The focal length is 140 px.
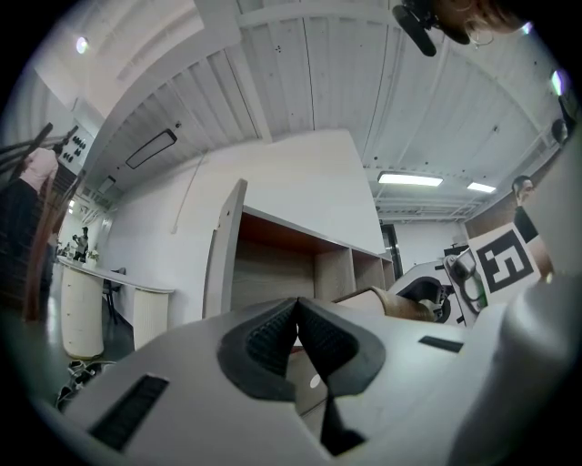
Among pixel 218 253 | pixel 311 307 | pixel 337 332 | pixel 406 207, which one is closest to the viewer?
pixel 337 332

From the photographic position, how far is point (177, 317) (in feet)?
2.86

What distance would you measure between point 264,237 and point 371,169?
2393 millimetres

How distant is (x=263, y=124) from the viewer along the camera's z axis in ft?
3.98

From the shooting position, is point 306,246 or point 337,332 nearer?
point 337,332

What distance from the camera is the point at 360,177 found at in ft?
3.62

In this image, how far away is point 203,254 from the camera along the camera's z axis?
1.05m

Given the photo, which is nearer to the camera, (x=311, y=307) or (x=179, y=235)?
(x=311, y=307)

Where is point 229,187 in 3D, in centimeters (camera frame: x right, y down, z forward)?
(-64.4, -43.6, 127.9)

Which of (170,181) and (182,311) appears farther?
(170,181)

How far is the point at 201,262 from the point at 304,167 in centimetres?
125.2

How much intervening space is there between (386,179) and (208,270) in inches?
82.68

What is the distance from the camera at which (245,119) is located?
1314 mm

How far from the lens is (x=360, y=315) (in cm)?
6.7

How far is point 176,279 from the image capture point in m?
1.00

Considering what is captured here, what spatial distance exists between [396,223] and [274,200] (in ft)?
12.22

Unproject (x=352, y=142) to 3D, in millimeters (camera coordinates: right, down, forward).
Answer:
(644, -971, 1283)

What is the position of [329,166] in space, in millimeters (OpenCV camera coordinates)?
(338, -607, 1191)

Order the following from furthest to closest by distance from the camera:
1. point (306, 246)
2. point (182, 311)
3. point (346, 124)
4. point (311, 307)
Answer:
point (346, 124) → point (182, 311) → point (306, 246) → point (311, 307)

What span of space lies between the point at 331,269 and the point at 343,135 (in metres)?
1.62

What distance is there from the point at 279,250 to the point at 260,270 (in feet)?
0.26

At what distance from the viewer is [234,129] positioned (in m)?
1.42

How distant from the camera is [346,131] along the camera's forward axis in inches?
54.03
